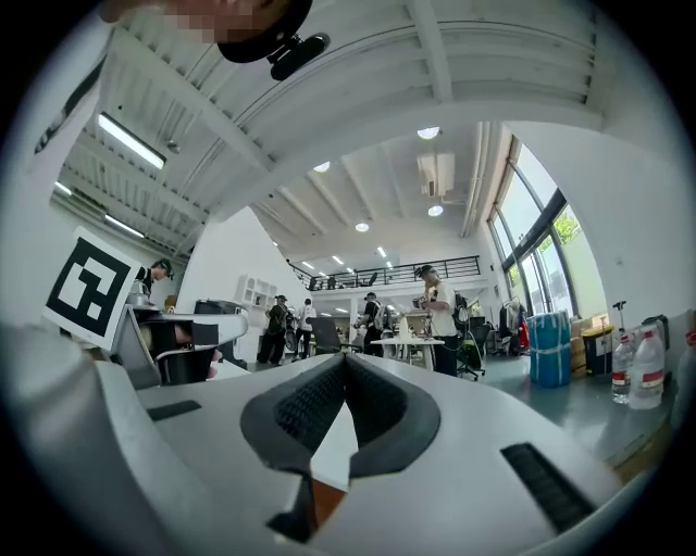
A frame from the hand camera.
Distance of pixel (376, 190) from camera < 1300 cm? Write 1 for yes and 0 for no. 1
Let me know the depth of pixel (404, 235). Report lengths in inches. I'd estimate 251.9 in.
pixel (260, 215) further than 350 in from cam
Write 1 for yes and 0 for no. 0
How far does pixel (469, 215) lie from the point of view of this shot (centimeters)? I'd estimate 462.9 cm.
